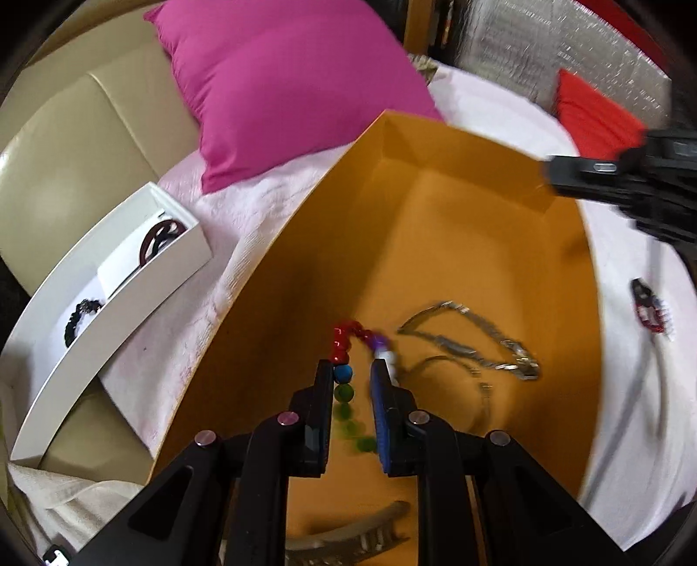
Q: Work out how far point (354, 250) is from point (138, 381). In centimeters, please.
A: Roughly 21.4 cm
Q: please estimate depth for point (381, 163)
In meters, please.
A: Roughly 0.258 m
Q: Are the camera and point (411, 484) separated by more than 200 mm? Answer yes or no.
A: No
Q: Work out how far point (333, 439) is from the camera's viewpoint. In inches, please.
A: Roughly 5.4 in
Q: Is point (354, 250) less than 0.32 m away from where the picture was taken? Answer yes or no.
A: Yes
